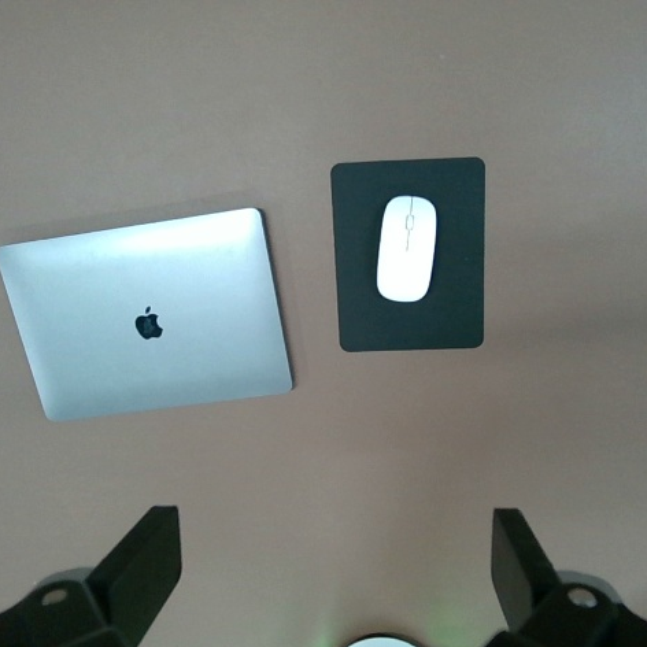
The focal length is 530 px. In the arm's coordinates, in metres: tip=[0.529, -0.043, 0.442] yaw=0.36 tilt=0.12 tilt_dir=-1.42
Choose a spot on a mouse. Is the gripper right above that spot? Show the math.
Mouse: at (409, 232)
Where the gripper would land: (369, 307)
Error right in the picture ≈ 0.044 m
Error up in the picture ≈ 0.083 m
Picture right, in the arm's axes = (cos(yaw), sin(yaw)) = (cos(0.36), sin(0.36)) = (0.936, 0.352)
Picture up, in the arm's axes = (-sin(yaw), cos(yaw)) = (-0.352, 0.936)
Move = error right * picture right + error up * picture up = 0.044 * (0.936, 0.352) + 0.083 * (-0.352, 0.936) = (0.012, 0.093) m
Goal = tip + move = (0.529, -0.043) + (0.012, 0.093) = (0.541, 0.050) m
Length of the move = sqrt(0.012^2 + 0.093^2) = 0.094 m
Lined up (within 0.02 m)? 0.094 >= 0.02, so no
